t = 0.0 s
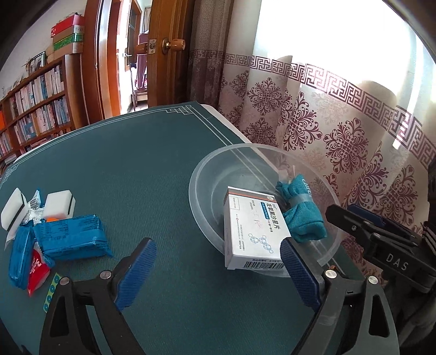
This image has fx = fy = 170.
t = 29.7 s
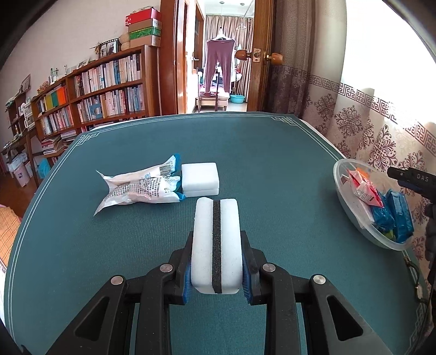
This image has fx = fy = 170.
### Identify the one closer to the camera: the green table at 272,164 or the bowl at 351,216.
the bowl

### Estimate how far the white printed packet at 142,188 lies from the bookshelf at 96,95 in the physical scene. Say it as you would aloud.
one hundred forty-two centimetres

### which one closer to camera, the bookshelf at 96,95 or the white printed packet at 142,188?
the white printed packet

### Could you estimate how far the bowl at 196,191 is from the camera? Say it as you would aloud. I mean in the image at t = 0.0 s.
twenty centimetres

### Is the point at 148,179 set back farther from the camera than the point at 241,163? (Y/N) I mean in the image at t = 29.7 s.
N

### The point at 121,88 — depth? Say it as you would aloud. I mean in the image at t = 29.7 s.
ninety-four centimetres

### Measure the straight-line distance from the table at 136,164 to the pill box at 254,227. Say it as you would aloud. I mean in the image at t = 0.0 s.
twenty-three centimetres

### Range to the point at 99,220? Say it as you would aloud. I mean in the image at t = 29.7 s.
nineteen centimetres

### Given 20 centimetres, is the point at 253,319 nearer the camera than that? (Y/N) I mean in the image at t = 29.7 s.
Y

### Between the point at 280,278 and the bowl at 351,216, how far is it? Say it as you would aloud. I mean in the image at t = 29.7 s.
twenty centimetres

